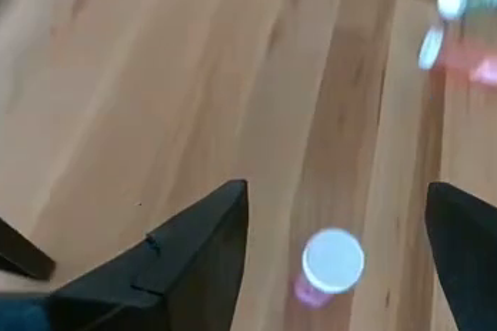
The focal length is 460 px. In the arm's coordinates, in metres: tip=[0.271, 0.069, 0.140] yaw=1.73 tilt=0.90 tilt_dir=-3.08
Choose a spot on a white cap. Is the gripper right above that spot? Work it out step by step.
White cap: at (334, 254)
Spot straight below the gripper: (291, 315)
Offset right in the picture ≈ 0.014 m
Offset up in the picture ≈ 0.016 m
Picture right, in the arm's axes = (cos(yaw), sin(yaw)) = (cos(1.73), sin(1.73)) = (-0.159, 0.987)
Picture up, in the arm's axes = (-sin(yaw), cos(yaw)) = (-0.987, -0.159)
Move = offset right * picture right + offset up * picture up = 0.014 * (-0.159, 0.987) + 0.016 * (-0.987, -0.159) = (-0.018, 0.011) m
New position = tip + move = (0.271, 0.069) + (-0.018, 0.011) = (0.253, 0.080) m
Length of the move = sqrt((-0.018)^2 + 0.011^2) = 0.021 m
Lined up (within 0.02 m)? 0.021 >= 0.02, so no
